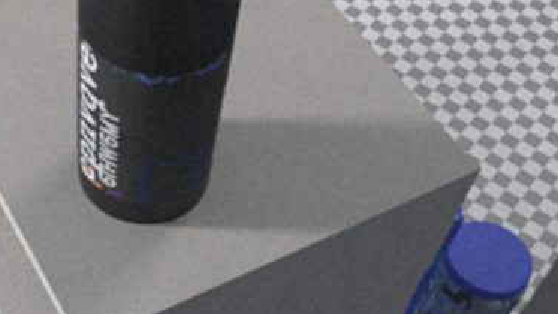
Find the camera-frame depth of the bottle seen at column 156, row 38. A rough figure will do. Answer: The camera is 0.31 m from the bottle seen at column 156, row 38.
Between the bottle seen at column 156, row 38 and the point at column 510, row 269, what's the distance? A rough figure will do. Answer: The distance is about 0.72 m.
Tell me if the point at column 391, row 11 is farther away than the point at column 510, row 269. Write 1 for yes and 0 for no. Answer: 1
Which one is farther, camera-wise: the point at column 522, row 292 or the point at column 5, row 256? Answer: The more distant is the point at column 522, row 292.
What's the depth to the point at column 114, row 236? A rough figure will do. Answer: Close to 0.39 m.
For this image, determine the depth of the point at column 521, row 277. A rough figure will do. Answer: Roughly 0.96 m.
